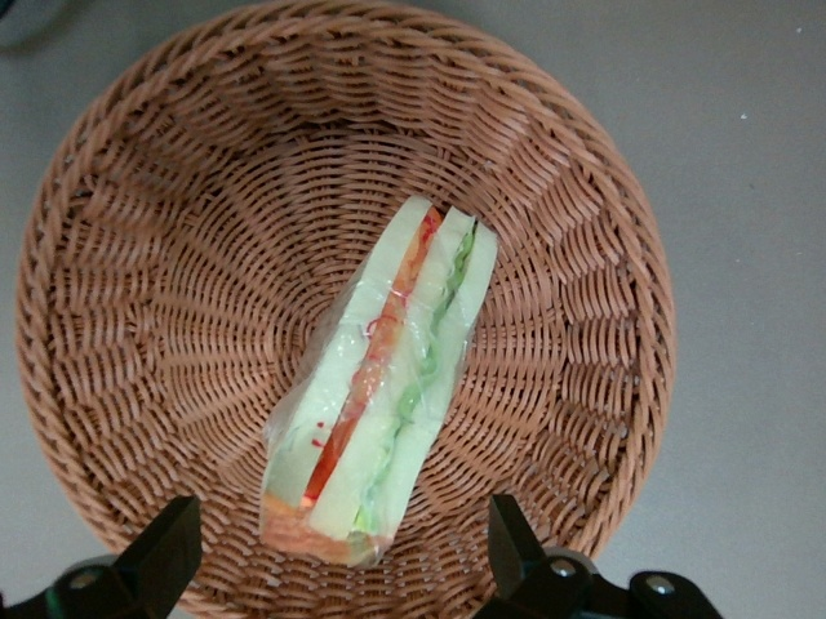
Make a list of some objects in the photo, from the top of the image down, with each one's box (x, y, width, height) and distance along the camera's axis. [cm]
- brown wicker basket: [18, 0, 657, 618]; 24.6 cm
- wrapped sandwich: [261, 197, 236, 369]; 20.1 cm

